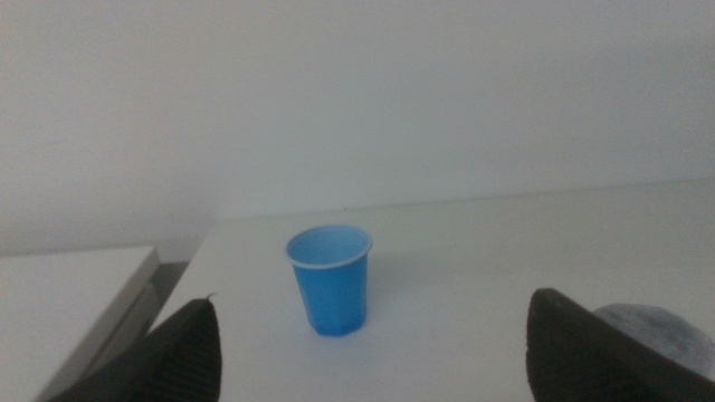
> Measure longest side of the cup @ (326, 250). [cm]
About 9.1 centimeters
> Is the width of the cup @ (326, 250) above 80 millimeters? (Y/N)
N
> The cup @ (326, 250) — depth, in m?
About 0.429 meters
